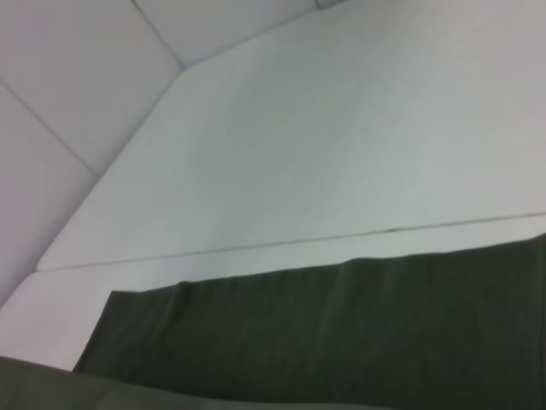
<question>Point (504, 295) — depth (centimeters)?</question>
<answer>The depth is 36.3cm.</answer>
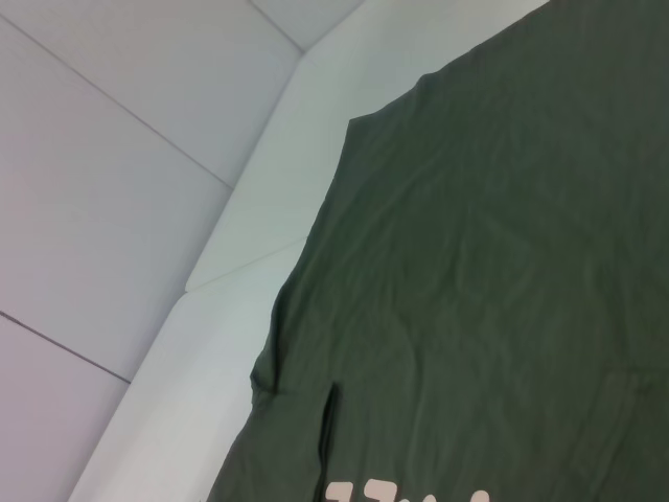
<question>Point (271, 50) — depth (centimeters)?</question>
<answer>The depth is 124.2cm.</answer>
